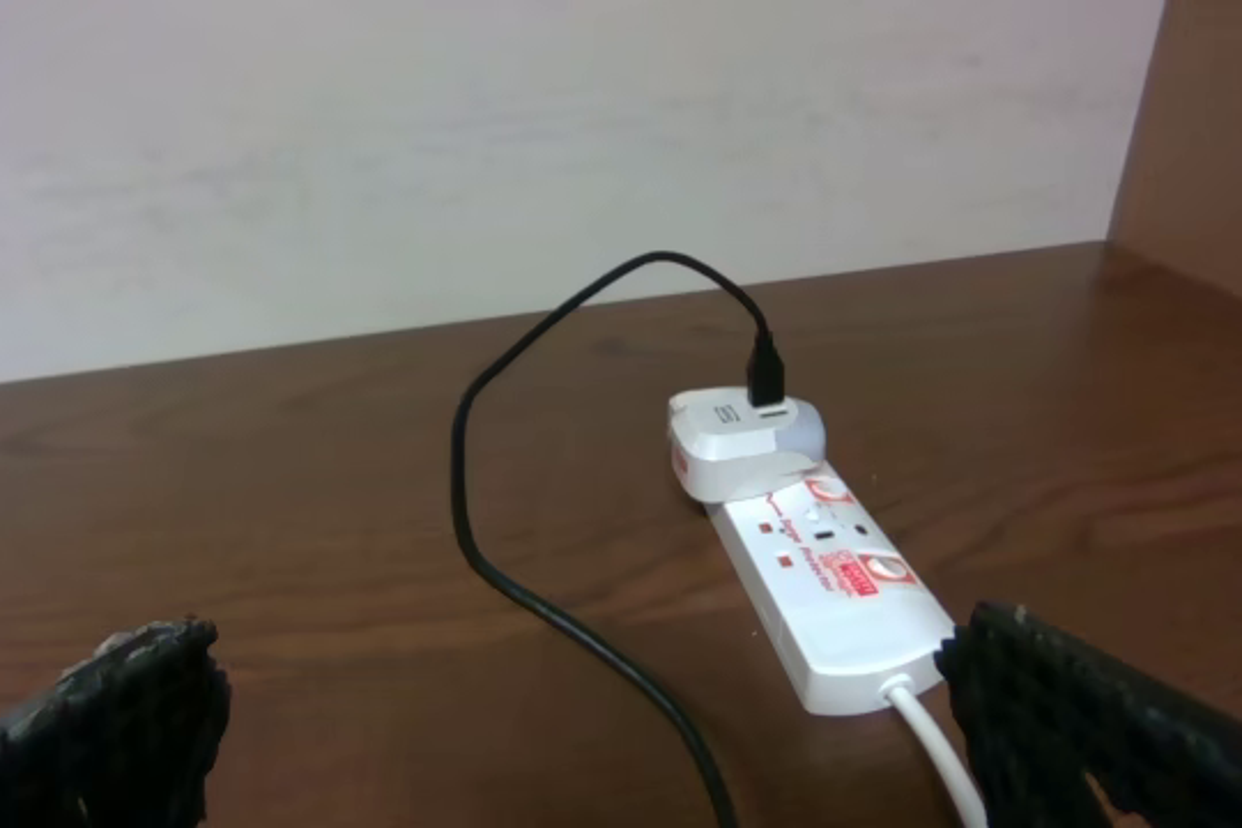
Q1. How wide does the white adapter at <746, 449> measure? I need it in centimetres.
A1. 6.9cm.

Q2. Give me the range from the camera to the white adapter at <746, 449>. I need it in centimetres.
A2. 33.4cm.

